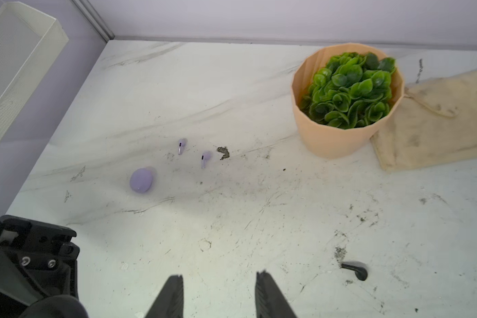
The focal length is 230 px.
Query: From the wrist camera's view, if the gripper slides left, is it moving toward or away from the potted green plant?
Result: away from
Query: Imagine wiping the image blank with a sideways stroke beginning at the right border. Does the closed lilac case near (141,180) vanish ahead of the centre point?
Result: no
